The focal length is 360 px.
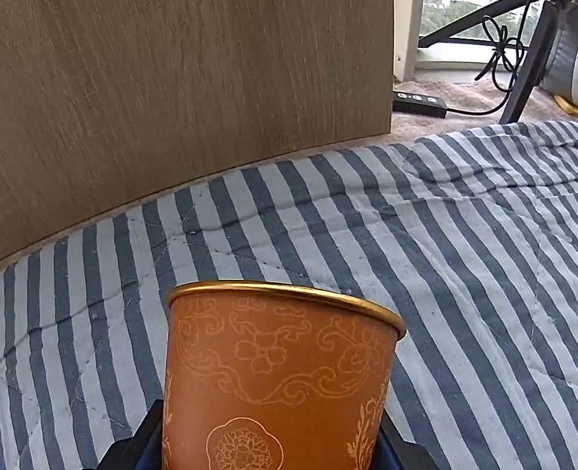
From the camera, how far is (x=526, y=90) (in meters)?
0.263

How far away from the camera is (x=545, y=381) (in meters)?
0.144

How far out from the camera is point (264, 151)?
0.855 feet

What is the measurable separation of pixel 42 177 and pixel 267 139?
163mm

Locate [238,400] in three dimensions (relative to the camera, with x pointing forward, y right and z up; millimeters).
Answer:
(66, -10, -33)

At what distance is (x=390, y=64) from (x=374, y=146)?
0.224 ft

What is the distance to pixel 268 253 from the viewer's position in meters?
0.193

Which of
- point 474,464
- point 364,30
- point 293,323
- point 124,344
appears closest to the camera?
point 293,323

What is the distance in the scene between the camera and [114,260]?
0.195m

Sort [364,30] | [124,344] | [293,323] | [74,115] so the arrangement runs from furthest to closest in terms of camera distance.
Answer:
[364,30], [74,115], [124,344], [293,323]

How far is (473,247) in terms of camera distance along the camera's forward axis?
0.194 meters

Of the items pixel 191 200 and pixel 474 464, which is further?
pixel 191 200

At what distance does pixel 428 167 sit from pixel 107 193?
0.223 meters

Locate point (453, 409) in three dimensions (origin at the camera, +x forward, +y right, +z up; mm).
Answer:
(139, 76, -75)

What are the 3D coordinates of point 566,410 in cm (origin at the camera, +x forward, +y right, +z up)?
(13.2, 14.8, -8.0)

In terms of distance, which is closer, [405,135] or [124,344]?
[124,344]

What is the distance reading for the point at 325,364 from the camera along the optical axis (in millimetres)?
72

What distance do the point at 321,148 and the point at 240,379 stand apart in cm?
21.3

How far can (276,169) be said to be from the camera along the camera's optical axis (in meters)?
0.225

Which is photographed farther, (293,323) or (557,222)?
(557,222)

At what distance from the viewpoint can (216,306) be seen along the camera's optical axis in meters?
0.074

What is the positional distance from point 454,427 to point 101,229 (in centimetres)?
22.5

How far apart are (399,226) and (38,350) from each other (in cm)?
22.0
